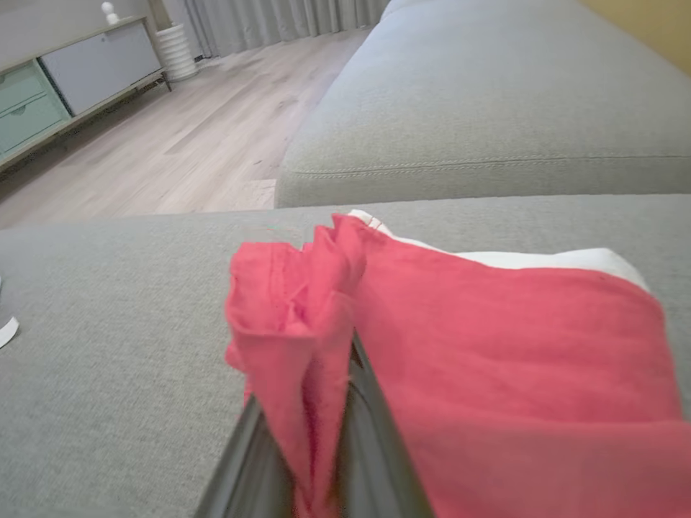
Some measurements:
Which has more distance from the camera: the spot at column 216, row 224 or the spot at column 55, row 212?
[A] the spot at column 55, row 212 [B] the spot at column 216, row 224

A

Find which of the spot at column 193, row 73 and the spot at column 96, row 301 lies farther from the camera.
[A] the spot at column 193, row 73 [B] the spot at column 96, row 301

A

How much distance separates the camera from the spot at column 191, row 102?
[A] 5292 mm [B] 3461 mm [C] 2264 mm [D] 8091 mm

C

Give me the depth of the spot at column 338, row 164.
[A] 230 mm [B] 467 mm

B

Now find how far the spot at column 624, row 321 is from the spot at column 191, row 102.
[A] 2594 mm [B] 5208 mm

A

